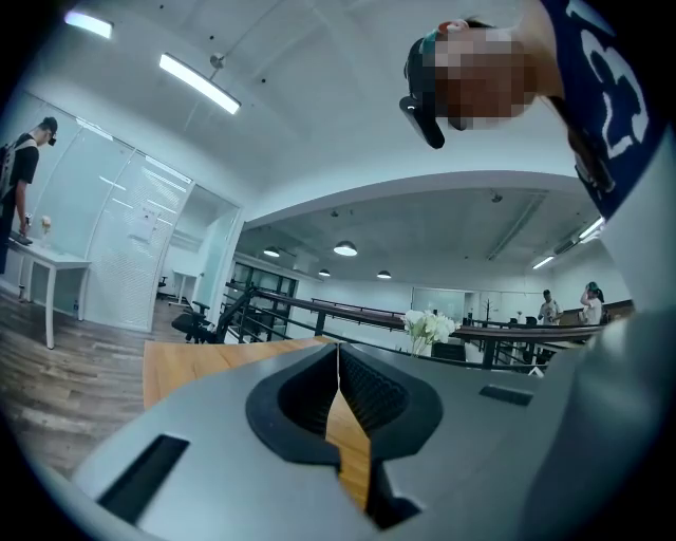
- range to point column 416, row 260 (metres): 6.06
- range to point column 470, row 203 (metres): 3.01
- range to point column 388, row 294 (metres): 6.44
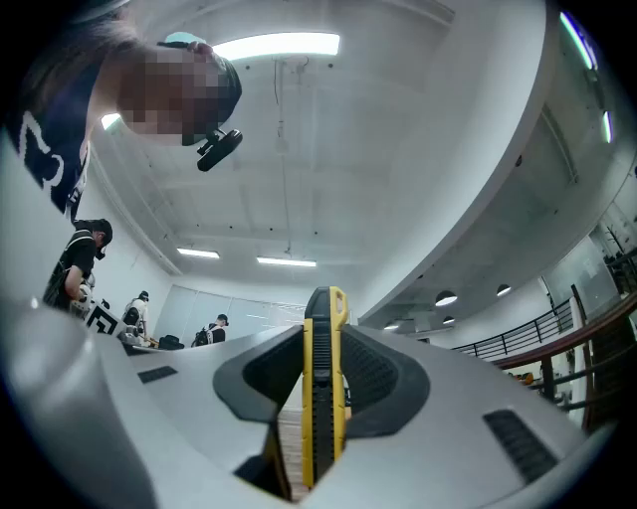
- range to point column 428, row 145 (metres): 1.38
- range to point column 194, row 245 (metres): 3.89
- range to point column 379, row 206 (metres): 2.87
